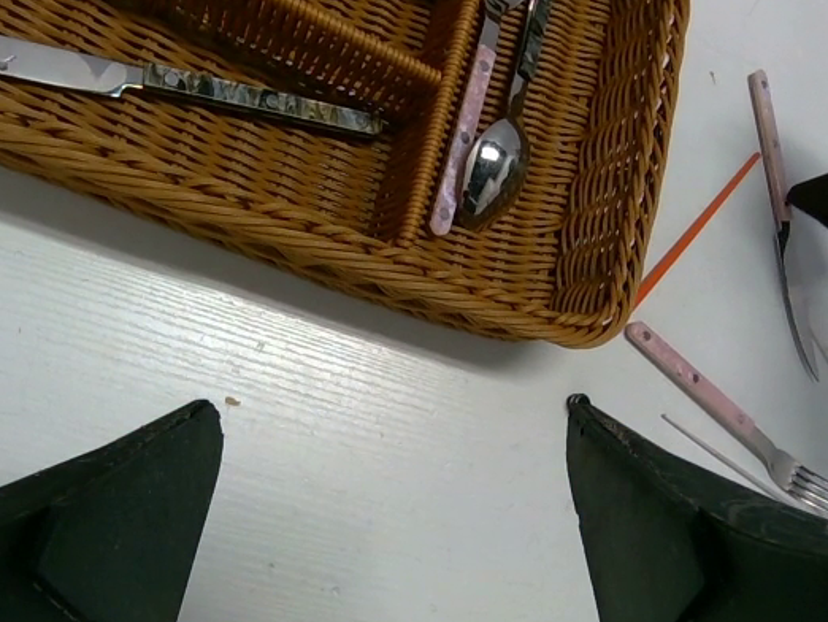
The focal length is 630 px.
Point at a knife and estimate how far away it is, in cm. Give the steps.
Pixel: (793, 281)
Edges: (758, 72), (807, 371)
Apparent size = √((807 − 758)² + (371 − 72)²) = 303 px
Physical size ≈ 22.7 cm
Distance from the camera = focal length × physical size / apparent size = 630 × 22.7 / 303 = 47.2 cm
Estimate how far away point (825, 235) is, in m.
0.481
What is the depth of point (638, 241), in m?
0.324
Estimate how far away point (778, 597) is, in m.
0.061
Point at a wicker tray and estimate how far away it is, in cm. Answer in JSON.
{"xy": [589, 170], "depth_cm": 36.6}
